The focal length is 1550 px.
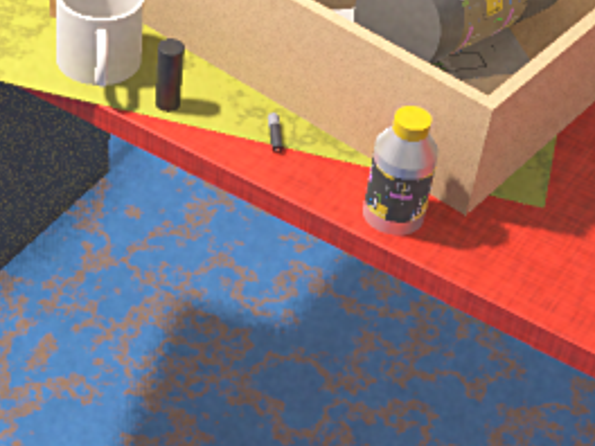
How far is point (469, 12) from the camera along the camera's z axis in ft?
4.460

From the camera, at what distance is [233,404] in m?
2.335

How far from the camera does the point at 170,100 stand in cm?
139.8

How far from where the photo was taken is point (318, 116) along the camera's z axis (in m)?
1.407

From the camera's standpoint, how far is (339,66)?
1357 mm

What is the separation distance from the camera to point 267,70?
1.420m
